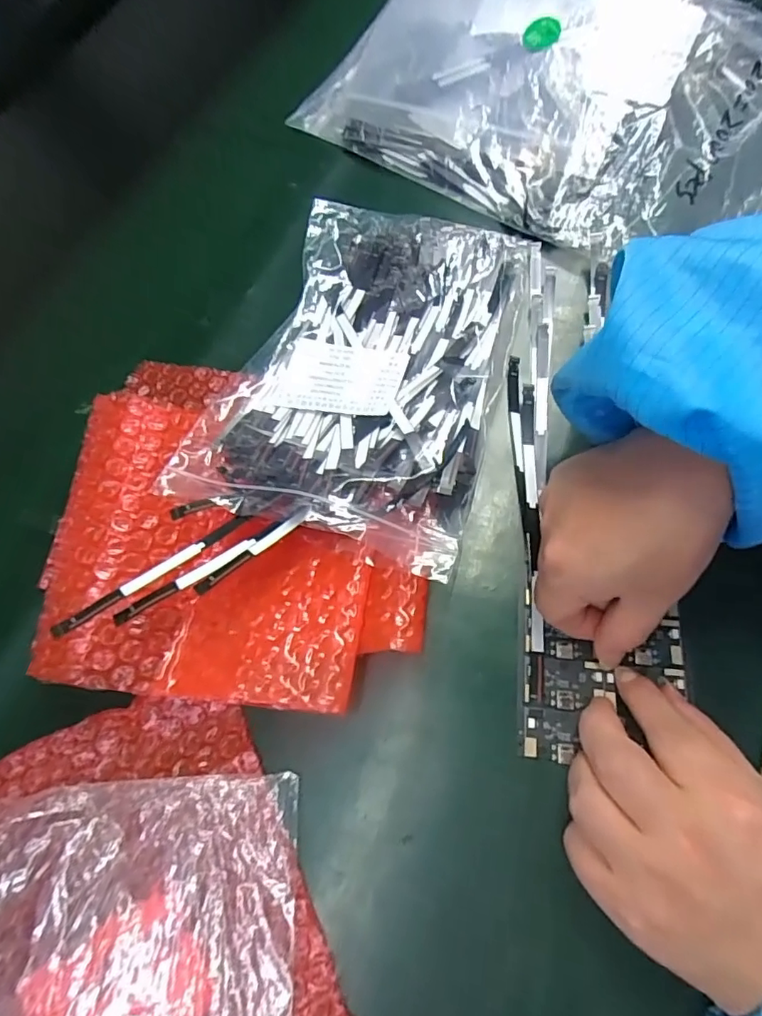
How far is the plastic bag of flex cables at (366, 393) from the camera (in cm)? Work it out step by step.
Edge pixels: (410, 214), (308, 519)
Real size ≈ 18.3 cm
Size in pixels = sqrt((410 - 308)^2 + (519 - 214)^2) = 322 px
Focal length ≈ 530 px
Depth = focal length * real size / size in pixels = 530 * 18.3 / 322 = 30.1 cm
